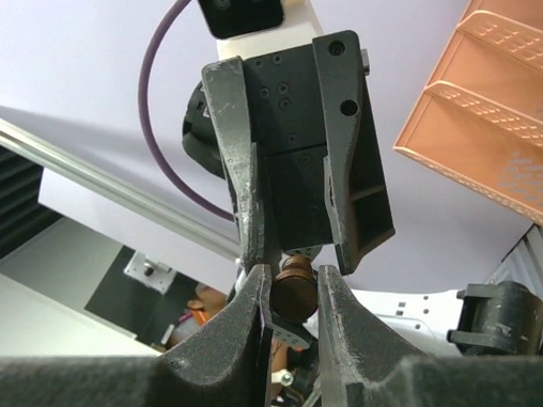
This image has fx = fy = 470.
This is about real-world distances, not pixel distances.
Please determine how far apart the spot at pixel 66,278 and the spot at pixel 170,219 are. 347.0 centimetres
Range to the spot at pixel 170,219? 84.0 centimetres
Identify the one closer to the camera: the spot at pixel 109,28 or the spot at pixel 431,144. the spot at pixel 431,144
